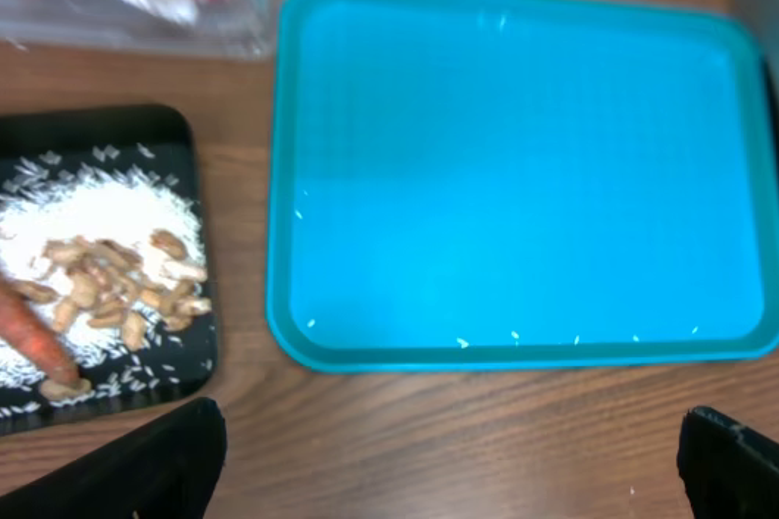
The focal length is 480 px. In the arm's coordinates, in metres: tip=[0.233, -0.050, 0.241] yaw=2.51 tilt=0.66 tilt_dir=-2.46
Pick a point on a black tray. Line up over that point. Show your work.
Black tray: at (68, 131)
Spot straight below the gripper: (384, 366)
Offset right in the picture: about -0.207 m
Offset up in the picture: about 0.146 m
Picture right, in the arm's axes = (cos(yaw), sin(yaw)) = (cos(2.51), sin(2.51)) = (-0.807, 0.590)
Picture up, in the arm's axes = (-sin(yaw), cos(yaw)) = (-0.590, -0.807)
Move = offset right * picture right + offset up * picture up = -0.207 * (-0.807, 0.590) + 0.146 * (-0.590, -0.807) = (0.081, -0.240) m
New position = tip + move = (0.233, -0.050) + (0.081, -0.240) = (0.314, -0.290) m
Distance to move = sqrt(0.081^2 + (-0.240)^2) = 0.253 m
Lined up to begin with (within 0.02 m)? 0.253 >= 0.02, so no
